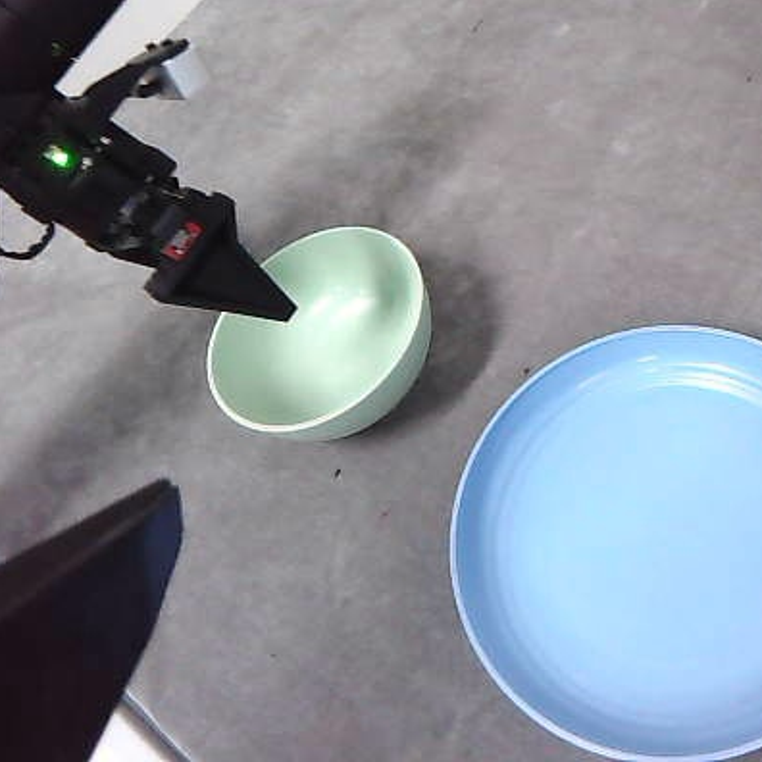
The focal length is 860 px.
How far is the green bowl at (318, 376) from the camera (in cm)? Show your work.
Physical size: about 13.3 cm
Edge pixels: (252, 428), (402, 245)
Size in pixels = sqrt((402 - 252)^2 + (428 - 245)^2) = 237 px
Depth = focal length * physical size / size in pixels = 860 * 13.3 / 237 = 48.3 cm
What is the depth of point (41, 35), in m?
0.389
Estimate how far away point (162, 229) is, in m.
0.432
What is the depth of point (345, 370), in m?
0.522
